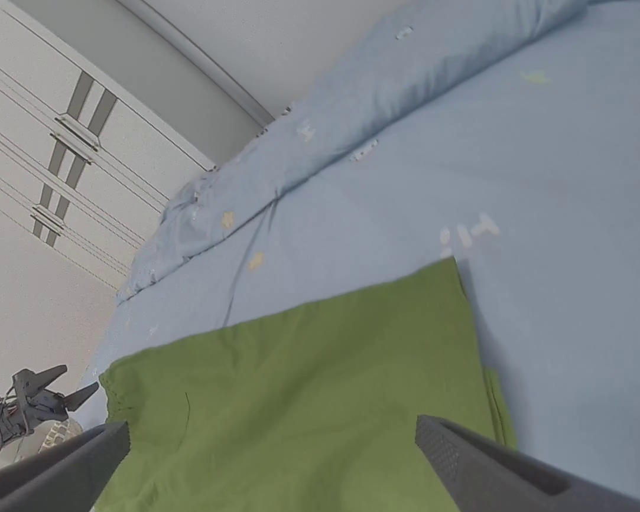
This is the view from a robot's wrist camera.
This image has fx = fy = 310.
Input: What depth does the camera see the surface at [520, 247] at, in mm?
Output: 192 millimetres
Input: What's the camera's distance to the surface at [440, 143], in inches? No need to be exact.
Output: 13 inches
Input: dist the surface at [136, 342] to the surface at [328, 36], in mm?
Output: 1367 millimetres
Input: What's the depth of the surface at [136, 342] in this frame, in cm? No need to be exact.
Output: 60 centimetres
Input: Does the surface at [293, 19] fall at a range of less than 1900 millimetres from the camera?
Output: yes
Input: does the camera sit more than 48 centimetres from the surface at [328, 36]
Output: yes
